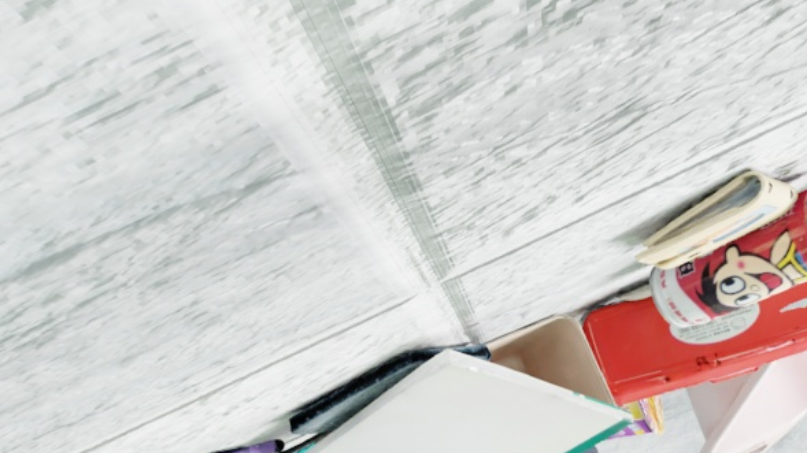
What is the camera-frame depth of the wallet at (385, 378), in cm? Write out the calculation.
Edges: (290, 432), (481, 344)
Actual span across the view: about 13.4 cm
Span in the image = sqrt((481 - 290)^2 + (432 - 344)^2) = 210 px
Focal length: about 1260 px
Distance = focal length * actual span / span in the image = 1260 * 13.4 / 210 = 80.4 cm
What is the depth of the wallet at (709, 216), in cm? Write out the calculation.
Edges: (641, 264), (783, 181)
Actual span across the view: about 9.5 cm
Span in the image = sqrt((783 - 641)^2 + (264 - 181)^2) = 164 px
Distance = focal length * actual span / span in the image = 1260 * 9.5 / 164 = 73.0 cm
